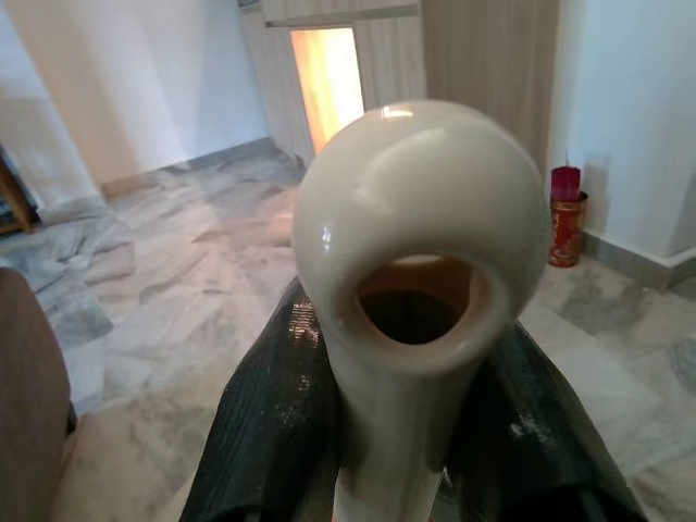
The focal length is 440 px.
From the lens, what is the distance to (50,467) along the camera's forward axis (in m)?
0.85

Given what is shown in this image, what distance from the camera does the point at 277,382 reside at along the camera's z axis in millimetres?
60

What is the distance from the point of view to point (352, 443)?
6.9cm

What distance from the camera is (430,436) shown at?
0.214 feet

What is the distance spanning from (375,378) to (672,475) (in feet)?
3.49

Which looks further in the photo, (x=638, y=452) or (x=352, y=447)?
(x=638, y=452)

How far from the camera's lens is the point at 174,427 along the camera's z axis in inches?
41.67

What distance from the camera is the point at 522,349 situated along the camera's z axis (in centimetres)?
6.8

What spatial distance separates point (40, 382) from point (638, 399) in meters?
1.25

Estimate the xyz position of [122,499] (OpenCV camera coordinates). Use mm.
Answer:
(-481, 501, 920)

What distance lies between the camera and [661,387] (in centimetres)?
96.3

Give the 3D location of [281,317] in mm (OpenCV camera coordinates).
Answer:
(-11, 9, 69)

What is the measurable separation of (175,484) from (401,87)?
112.2 cm

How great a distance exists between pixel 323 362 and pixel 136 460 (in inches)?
44.78

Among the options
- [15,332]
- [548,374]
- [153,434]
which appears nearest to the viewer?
[548,374]

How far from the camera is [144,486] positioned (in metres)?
0.94

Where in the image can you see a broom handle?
[420,250]

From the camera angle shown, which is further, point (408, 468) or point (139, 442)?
point (139, 442)
